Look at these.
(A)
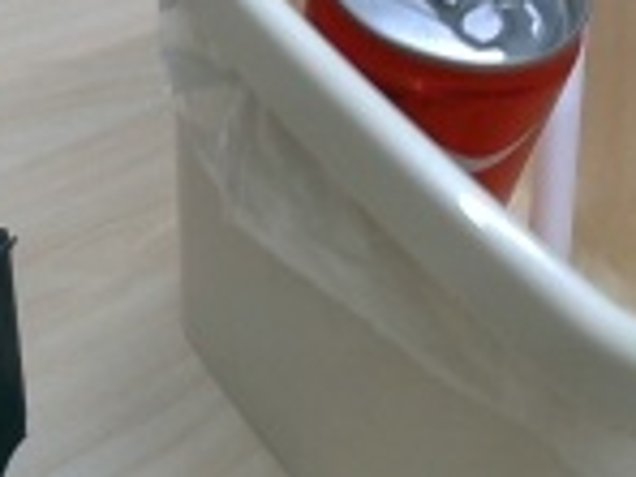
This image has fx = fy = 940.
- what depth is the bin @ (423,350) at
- 0.177 m
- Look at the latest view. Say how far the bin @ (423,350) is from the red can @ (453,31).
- 0.061 m
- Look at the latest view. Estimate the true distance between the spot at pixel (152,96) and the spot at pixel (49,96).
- 0.040 m
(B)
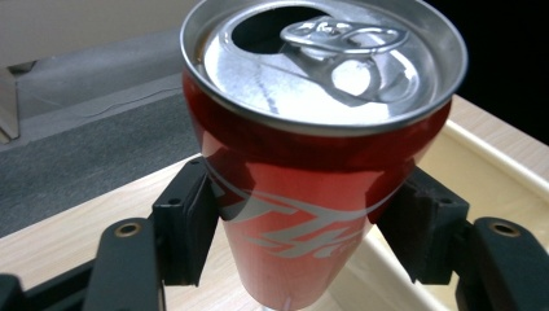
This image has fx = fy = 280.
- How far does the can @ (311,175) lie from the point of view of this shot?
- 0.055 m
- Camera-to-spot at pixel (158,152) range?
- 1.300 m
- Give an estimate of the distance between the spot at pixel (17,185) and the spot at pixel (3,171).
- 0.124 m
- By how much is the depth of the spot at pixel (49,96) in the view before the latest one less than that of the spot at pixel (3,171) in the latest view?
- 0.849 m
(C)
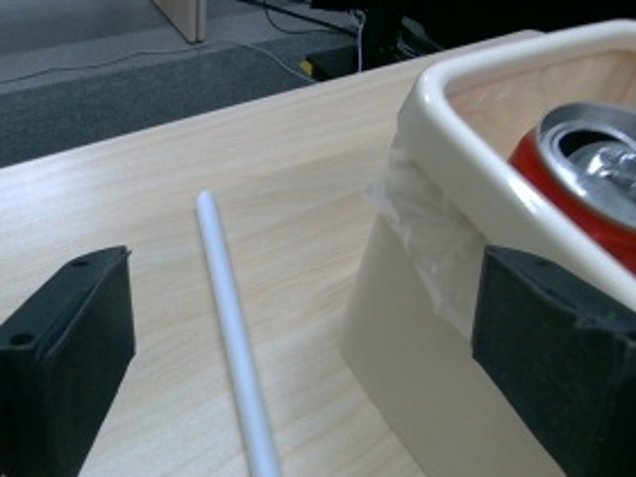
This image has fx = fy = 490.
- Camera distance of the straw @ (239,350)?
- 0.247 m
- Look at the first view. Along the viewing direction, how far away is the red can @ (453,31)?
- 0.177 m
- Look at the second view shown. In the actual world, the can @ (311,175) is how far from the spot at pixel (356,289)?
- 0.223 m
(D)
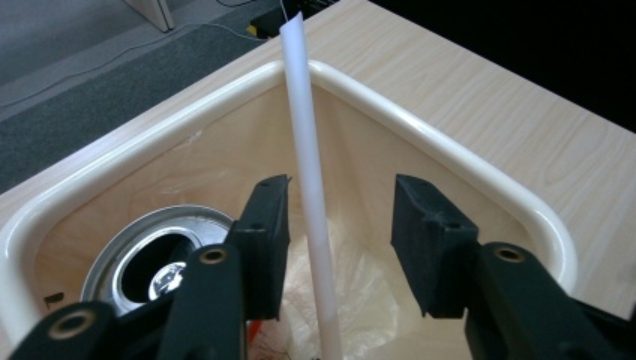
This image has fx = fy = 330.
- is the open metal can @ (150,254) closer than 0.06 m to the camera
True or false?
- false
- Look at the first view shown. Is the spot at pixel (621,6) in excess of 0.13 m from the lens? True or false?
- true
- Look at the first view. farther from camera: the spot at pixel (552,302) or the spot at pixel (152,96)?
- the spot at pixel (152,96)
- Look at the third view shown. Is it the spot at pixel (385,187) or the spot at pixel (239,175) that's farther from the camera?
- the spot at pixel (239,175)
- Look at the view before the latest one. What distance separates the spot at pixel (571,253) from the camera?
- 0.126 m
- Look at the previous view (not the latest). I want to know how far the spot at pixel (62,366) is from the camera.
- 0.066 m
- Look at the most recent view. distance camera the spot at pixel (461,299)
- 0.076 m
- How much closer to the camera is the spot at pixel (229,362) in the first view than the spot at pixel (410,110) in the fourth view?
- 0.075 m
